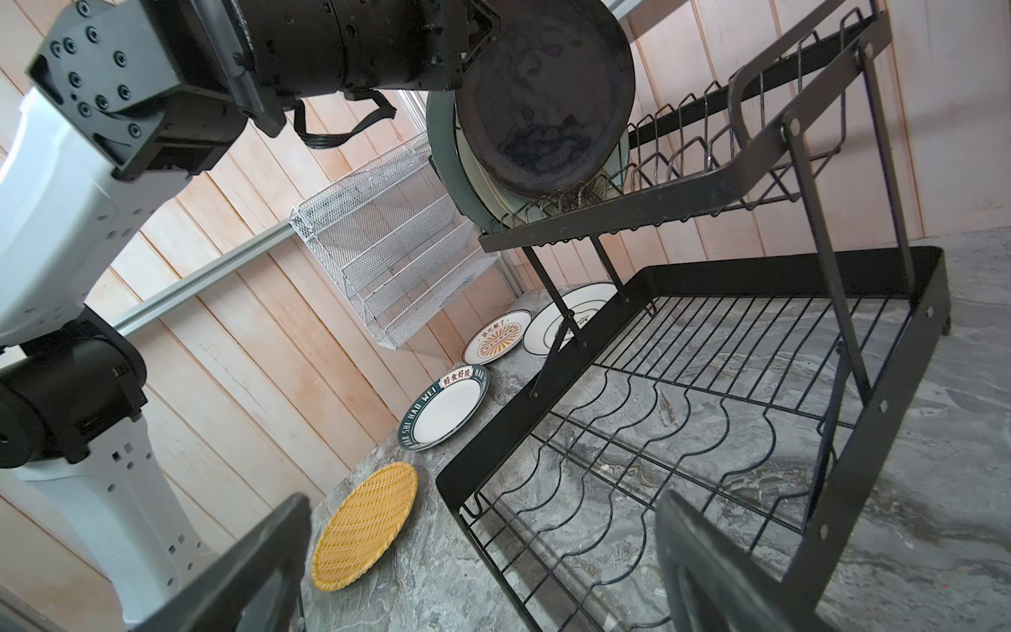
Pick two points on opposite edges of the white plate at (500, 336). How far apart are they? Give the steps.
Actual size ~ 17.8 cm
Edges: (466, 363), (530, 312)
Apparent size = sqrt((530 - 466)**2 + (363 - 312)**2) = 82 px
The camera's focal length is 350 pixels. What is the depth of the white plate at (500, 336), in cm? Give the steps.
Distance from the camera = focal length * actual size / apparent size = 350 * 17.8 / 82 = 76.0 cm
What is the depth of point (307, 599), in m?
0.470
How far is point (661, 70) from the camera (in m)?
0.490
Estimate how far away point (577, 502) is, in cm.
35.8
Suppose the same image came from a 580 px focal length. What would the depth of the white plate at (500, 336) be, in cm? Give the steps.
Distance from the camera = focal length * actual size / apparent size = 580 * 17.8 / 82 = 125.9 cm
